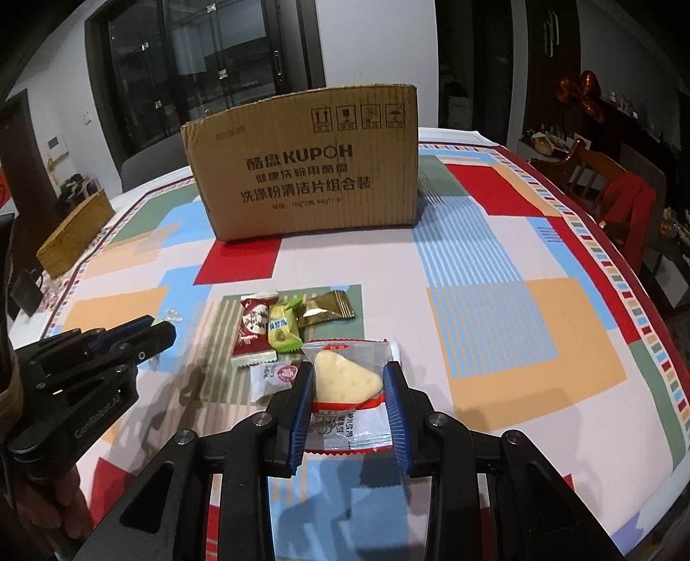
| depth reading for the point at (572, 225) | 27 centimeters |
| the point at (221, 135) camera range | 19 centimeters |
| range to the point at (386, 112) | 19 centimeters |
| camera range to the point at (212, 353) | 20 centimeters |
